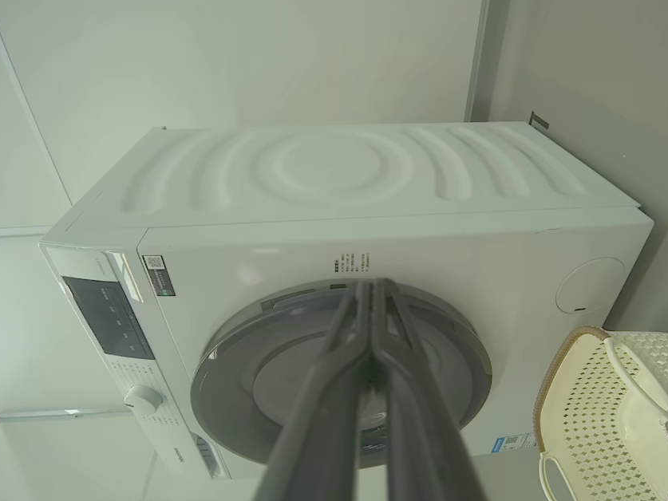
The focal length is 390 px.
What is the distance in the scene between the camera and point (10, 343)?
126.3cm

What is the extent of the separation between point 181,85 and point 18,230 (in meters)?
0.57

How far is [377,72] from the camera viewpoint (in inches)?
36.79

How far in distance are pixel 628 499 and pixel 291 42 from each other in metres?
1.04

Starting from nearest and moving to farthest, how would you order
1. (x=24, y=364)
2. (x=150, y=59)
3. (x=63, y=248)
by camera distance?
1. (x=63, y=248)
2. (x=150, y=59)
3. (x=24, y=364)

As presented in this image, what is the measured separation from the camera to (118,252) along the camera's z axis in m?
0.41

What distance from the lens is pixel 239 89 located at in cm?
90.4

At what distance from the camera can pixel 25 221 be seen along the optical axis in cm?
103.8

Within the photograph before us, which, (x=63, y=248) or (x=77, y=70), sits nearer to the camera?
(x=63, y=248)

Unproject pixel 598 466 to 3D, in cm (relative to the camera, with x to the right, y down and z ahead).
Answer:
(38.7, 31.8, 54.2)

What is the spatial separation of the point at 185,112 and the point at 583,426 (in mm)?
989

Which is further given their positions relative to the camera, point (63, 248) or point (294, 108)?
point (294, 108)

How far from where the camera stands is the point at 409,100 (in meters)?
0.95

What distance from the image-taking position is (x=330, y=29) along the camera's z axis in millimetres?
891

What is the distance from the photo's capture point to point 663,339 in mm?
398

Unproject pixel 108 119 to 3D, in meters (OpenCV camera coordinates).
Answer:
(-0.505, -0.295, 0.925)

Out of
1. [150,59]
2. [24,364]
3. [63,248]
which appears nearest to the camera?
[63,248]

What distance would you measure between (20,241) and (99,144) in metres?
0.36

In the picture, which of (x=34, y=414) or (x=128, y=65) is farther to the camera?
(x=34, y=414)

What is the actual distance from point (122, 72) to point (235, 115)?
24.3cm

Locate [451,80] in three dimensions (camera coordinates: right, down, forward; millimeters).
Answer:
(291, -423, 946)

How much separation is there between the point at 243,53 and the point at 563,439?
96.8 cm

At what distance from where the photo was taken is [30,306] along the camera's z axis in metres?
1.19
